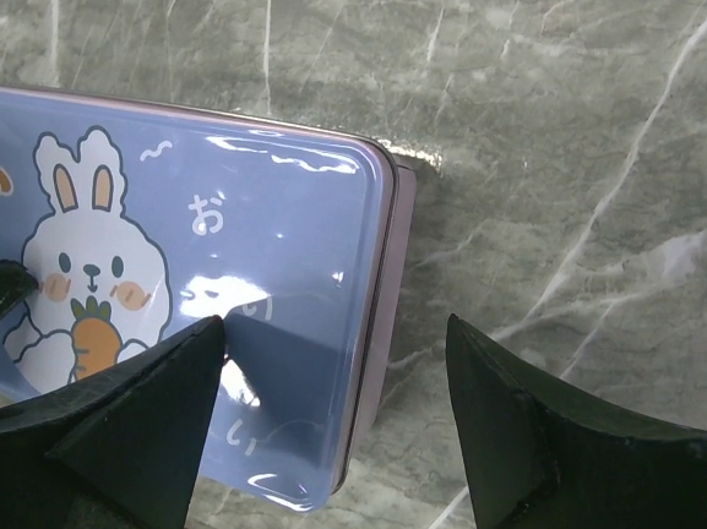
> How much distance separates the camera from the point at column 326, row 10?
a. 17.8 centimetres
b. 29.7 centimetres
a
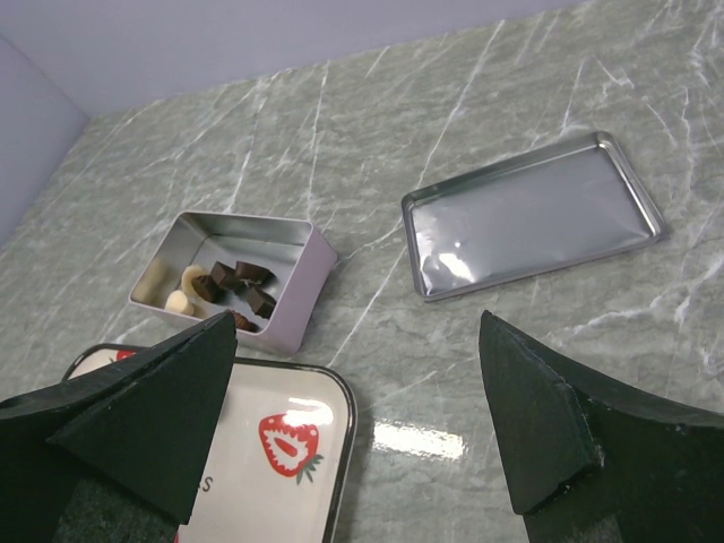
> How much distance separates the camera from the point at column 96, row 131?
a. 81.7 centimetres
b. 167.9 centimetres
a
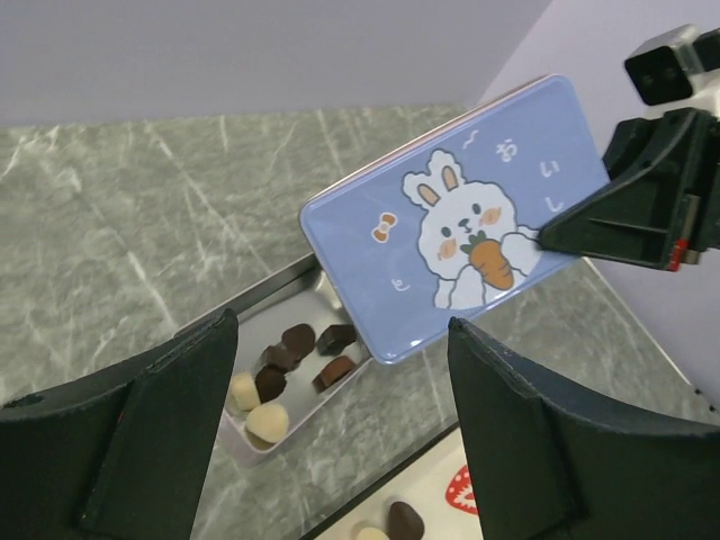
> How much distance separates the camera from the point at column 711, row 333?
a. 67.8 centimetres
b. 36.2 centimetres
a
